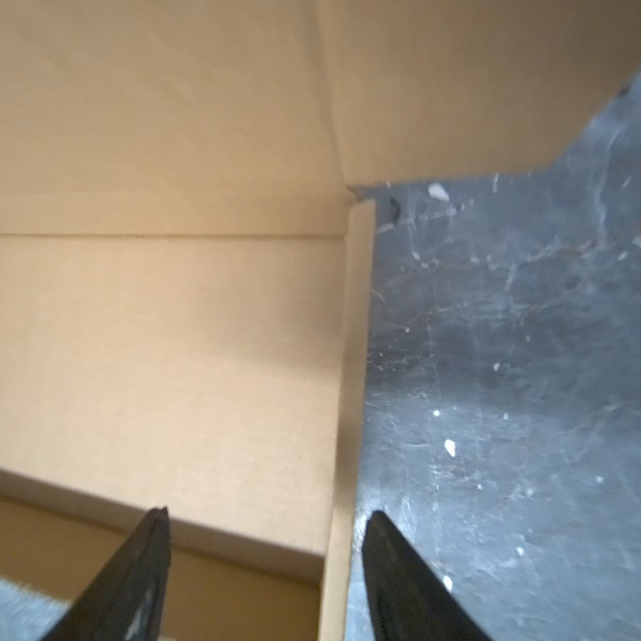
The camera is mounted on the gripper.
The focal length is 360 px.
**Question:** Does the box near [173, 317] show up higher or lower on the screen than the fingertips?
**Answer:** Higher.

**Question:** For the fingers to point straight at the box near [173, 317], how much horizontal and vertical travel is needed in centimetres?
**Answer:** Left by 5.4 cm, then up by 0.3 cm.

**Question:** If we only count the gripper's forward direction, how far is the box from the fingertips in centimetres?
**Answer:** 11.3 cm.

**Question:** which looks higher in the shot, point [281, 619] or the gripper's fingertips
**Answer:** The gripper's fingertips.

